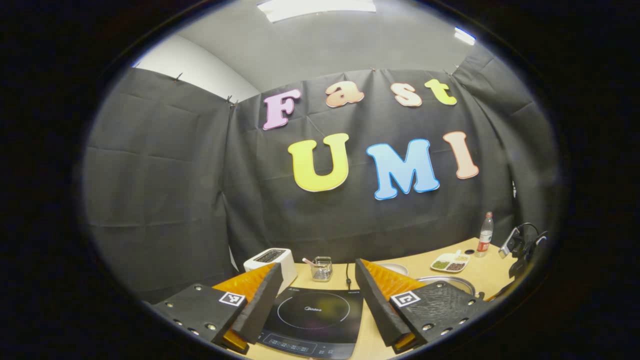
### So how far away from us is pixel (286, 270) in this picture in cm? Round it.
around 58 centimetres

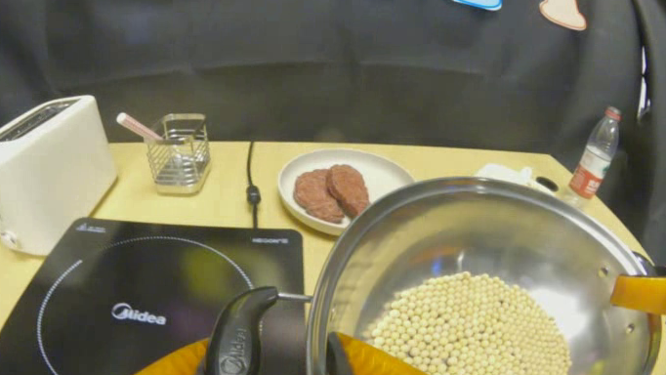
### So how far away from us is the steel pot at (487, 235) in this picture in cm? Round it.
around 24 centimetres

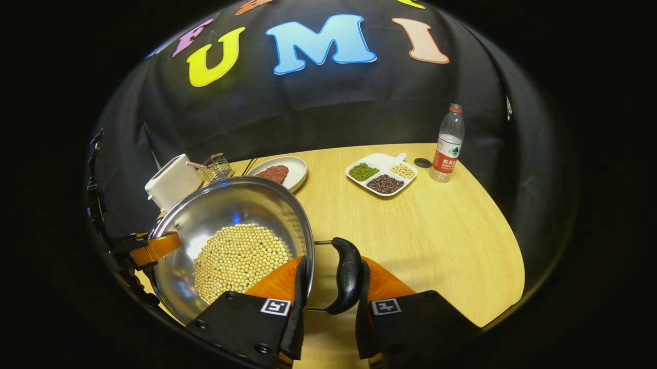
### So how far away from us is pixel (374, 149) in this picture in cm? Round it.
around 56 centimetres

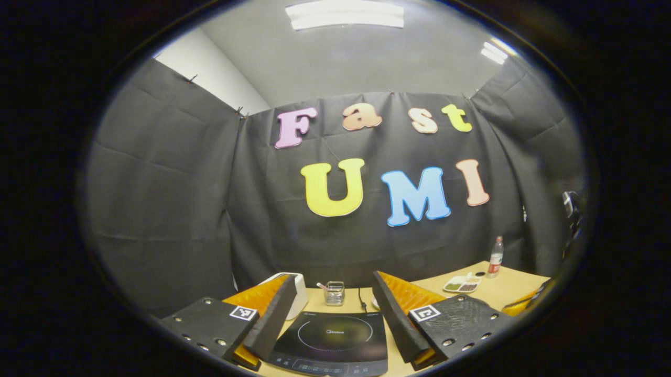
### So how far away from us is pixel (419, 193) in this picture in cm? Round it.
around 86 centimetres

